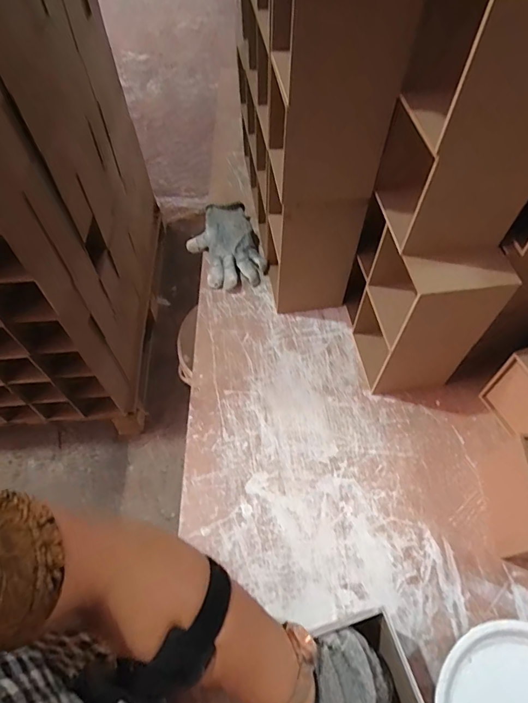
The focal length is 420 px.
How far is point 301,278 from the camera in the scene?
63.4 cm

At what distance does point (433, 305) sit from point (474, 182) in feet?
0.463

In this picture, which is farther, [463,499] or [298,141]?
[463,499]

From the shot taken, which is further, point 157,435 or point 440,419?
point 157,435

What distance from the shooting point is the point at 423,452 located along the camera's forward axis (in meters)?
0.554

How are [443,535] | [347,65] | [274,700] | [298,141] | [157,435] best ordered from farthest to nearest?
[157,435] → [443,535] → [298,141] → [347,65] → [274,700]

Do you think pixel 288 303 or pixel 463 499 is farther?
pixel 288 303

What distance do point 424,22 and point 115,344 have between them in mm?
1020

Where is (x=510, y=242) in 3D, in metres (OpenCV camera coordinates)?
(0.259, -0.114, 0.441)

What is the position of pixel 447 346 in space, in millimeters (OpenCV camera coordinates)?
(226, -6, 517)

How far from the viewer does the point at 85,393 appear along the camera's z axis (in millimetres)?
1126

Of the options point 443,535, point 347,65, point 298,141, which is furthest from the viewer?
point 443,535

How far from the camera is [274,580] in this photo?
1.554ft

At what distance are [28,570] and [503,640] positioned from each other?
1.434 ft

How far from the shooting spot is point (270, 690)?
0.937ft

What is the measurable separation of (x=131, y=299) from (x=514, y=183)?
1162mm

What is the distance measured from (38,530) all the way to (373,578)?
0.383 m

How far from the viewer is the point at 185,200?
191.7 centimetres

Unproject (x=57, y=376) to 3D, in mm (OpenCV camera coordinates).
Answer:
(-513, 62, 1044)

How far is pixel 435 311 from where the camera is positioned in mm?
448

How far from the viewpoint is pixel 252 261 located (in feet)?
2.377

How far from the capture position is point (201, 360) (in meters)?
0.633

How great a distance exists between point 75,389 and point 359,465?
2.758ft
